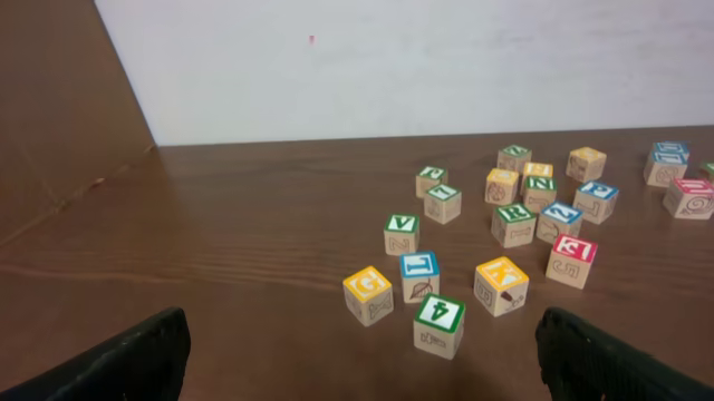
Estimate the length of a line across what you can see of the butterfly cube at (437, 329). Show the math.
Actual size ≈ 4.0 cm
Edge pixels: (430, 352), (448, 299)
Size in pixels = √((448 − 430)² + (352 − 299)²) = 56 px
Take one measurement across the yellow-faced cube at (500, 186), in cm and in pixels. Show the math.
Actual size ≈ 3.1 cm
Edge pixels: (487, 185), (515, 189)
Size in pixels = √((515 − 487)² + (189 − 185)²) = 28 px
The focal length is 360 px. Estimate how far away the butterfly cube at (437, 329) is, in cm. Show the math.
Distance = focal length × actual size ÷ size in pixels = 360 × 4.0 ÷ 56 = 25.7 cm
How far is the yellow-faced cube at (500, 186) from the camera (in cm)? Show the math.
Distance = focal length × actual size ÷ size in pixels = 360 × 3.1 ÷ 28 = 39.9 cm
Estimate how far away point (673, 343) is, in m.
0.254
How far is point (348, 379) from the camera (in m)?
0.258
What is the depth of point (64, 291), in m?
0.372
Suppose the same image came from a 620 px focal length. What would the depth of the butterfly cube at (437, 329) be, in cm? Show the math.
Distance = focal length × actual size ÷ size in pixels = 620 × 4.0 ÷ 56 = 44.3 cm
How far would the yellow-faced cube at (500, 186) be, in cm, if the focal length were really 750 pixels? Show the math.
Distance = focal length × actual size ÷ size in pixels = 750 × 3.1 ÷ 28 = 83.0 cm
